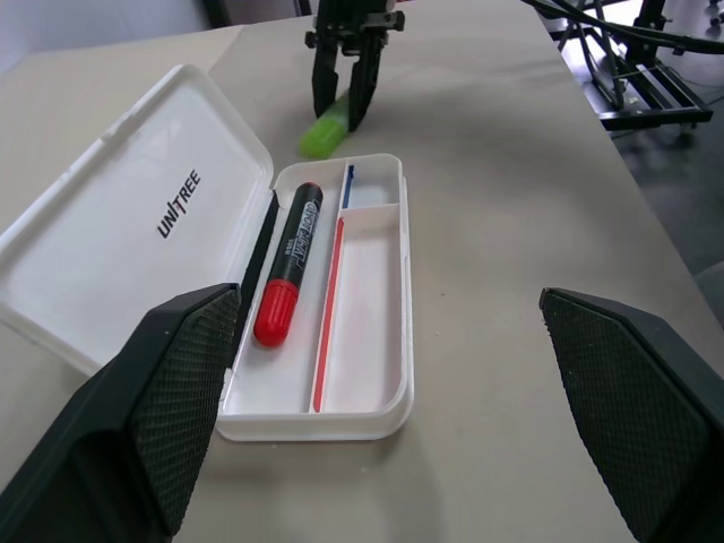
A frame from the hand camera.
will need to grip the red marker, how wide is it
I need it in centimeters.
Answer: About 1.5 cm.
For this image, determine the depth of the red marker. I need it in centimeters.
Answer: About 21.2 cm.
